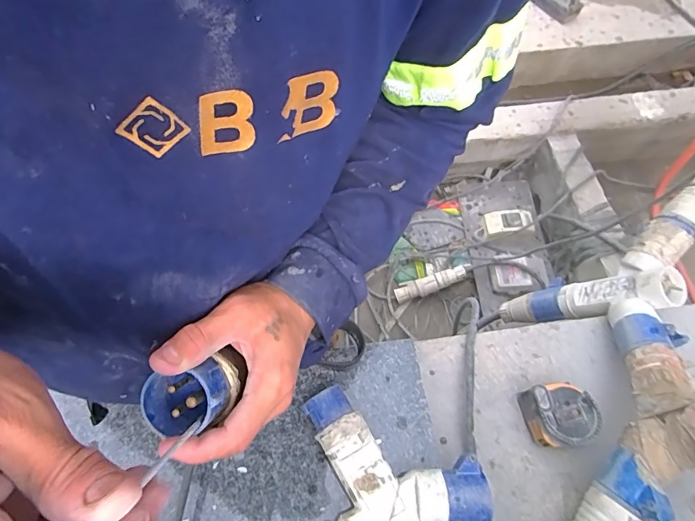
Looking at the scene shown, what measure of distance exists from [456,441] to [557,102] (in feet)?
4.02

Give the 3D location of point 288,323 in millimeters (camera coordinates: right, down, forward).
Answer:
(-40, 42, 291)

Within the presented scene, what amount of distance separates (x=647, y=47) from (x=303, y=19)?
1995 mm

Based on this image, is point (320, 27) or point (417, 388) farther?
point (417, 388)

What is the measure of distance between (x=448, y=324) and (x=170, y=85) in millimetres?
1226

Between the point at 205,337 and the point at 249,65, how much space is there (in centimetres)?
15.4

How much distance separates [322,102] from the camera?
8.35 inches

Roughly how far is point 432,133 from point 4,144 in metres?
0.27

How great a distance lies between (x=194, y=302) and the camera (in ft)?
0.87

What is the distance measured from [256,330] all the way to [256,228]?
0.220ft

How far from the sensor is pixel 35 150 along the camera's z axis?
0.17 m

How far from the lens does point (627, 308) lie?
56.9 cm

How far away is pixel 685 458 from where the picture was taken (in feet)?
1.40

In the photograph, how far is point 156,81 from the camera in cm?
16.8

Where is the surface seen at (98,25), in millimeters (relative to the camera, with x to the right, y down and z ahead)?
(-84, -80, 149)

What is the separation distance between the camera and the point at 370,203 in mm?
345

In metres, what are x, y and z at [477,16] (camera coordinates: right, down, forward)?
(0.073, -0.138, 0.264)

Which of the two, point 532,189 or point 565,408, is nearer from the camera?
point 565,408

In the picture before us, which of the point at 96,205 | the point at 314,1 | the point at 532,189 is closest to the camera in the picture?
the point at 314,1

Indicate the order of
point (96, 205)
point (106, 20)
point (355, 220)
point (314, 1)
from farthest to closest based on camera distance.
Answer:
point (355, 220)
point (96, 205)
point (314, 1)
point (106, 20)

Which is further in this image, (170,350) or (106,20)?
(170,350)

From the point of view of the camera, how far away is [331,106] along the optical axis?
0.708 feet

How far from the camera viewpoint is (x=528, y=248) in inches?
53.31
